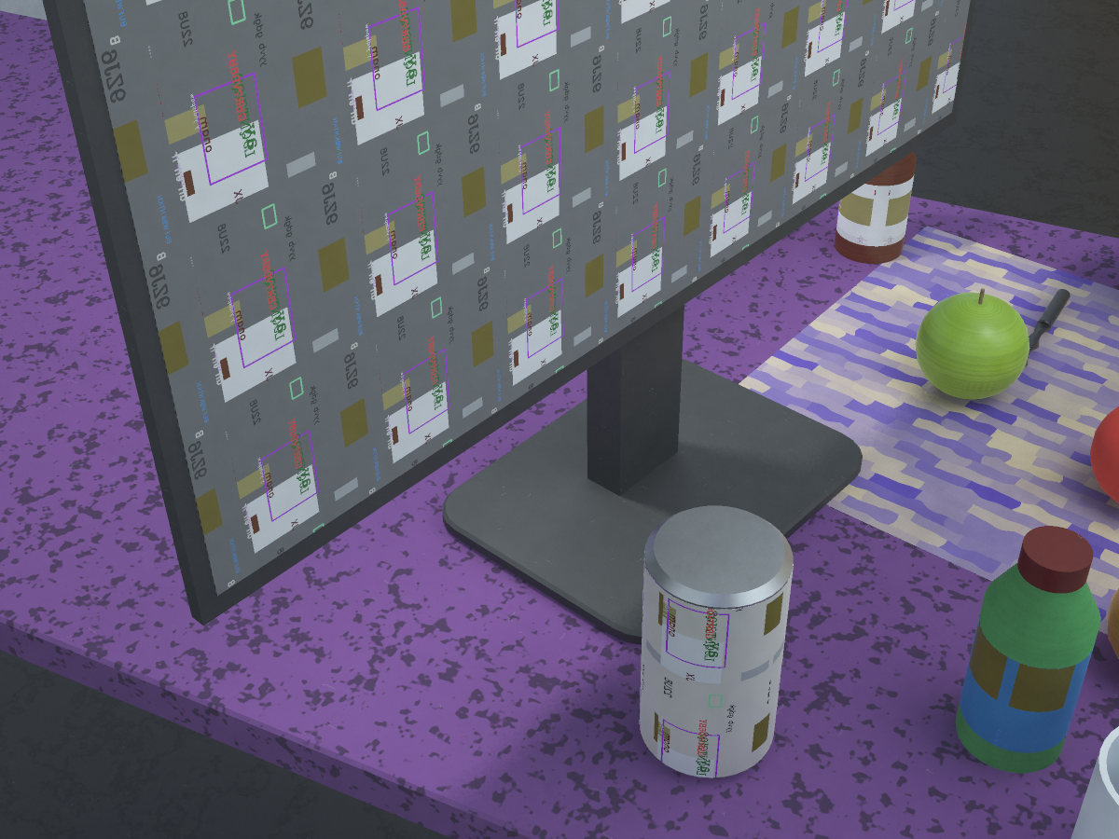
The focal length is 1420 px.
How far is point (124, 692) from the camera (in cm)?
75.5
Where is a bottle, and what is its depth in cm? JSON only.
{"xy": [1029, 654], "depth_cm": 63.4}
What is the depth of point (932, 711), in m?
0.71
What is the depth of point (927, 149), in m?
2.81
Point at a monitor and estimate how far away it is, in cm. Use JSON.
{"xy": [473, 255], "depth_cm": 62.5}
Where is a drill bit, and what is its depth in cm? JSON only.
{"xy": [1048, 318], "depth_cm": 97.4}
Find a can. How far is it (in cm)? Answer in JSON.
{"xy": [712, 639], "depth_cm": 61.8}
